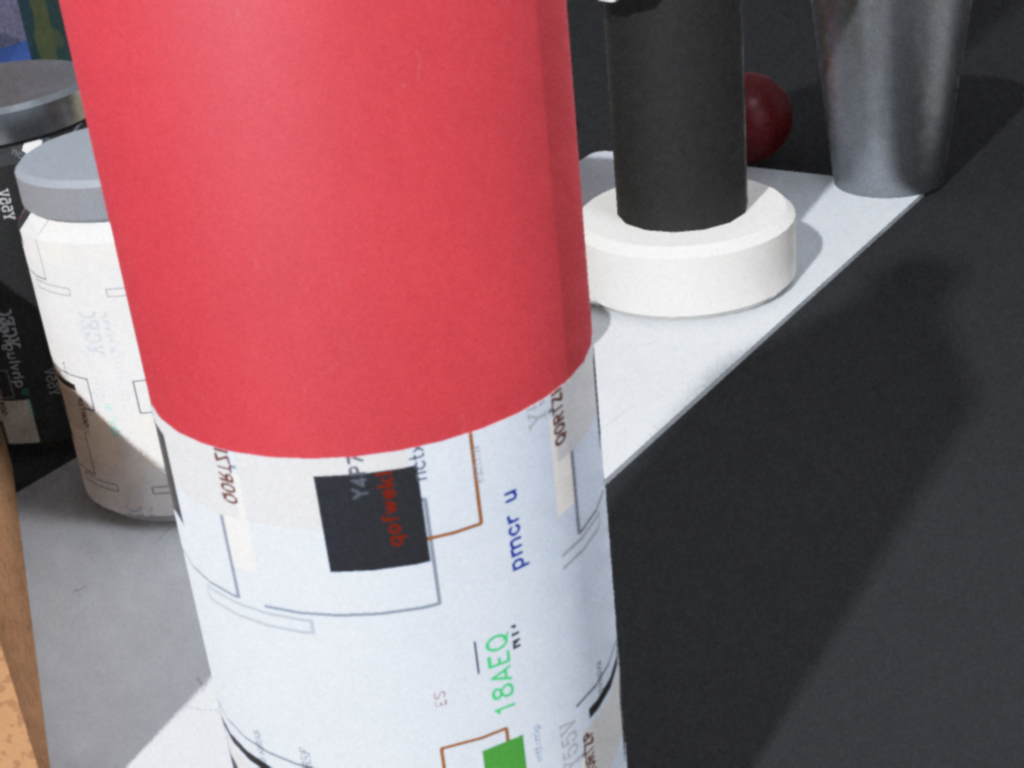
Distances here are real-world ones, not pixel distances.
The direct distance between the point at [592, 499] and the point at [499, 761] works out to 0.054 metres.
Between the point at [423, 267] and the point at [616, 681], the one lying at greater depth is the point at [616, 681].
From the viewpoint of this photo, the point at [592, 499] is 0.296 metres away.
